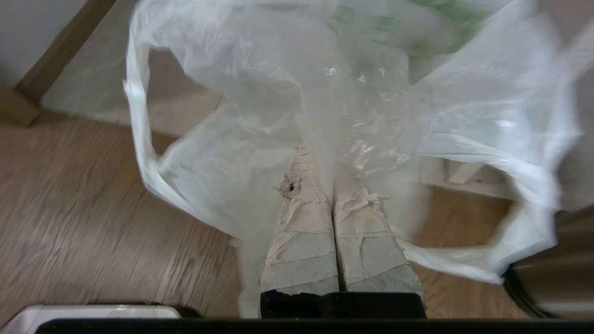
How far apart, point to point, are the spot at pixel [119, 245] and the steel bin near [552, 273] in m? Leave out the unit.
0.913
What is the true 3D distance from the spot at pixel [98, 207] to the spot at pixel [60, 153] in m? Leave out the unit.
0.236
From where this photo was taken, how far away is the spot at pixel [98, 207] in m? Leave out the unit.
0.781
